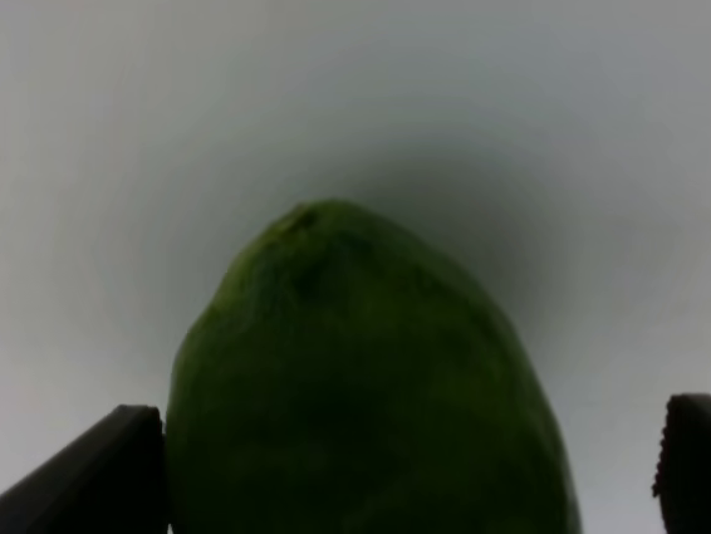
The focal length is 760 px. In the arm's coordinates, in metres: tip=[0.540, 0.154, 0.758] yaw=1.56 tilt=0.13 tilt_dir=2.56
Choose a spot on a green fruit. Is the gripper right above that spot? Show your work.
Green fruit: pixel (356, 392)
Spot straight below the gripper: (414, 422)
Offset right in the image ≈ -0.009 m
Offset up in the image ≈ 0.017 m
Image right, in the arm's axes = (cos(yaw), sin(yaw)) = (cos(1.56), sin(1.56)) = (0.011, 1.000)
Image up, in the arm's axes = (-sin(yaw), cos(yaw)) = (-1.000, 0.011)
Move = offset right × image right + offset up × image up = -0.009 × (0.011, 1.000) + 0.017 × (-1.000, 0.011) = (-0.017, -0.009) m
Goal = tip + move = (0.540, 0.154) + (-0.017, -0.009) = (0.523, 0.145) m
Distance to move = √((-0.017)² + (-0.009)²) = 0.019 m
Lined up (within 0.02 m)? 0.019 < 0.02, so yes
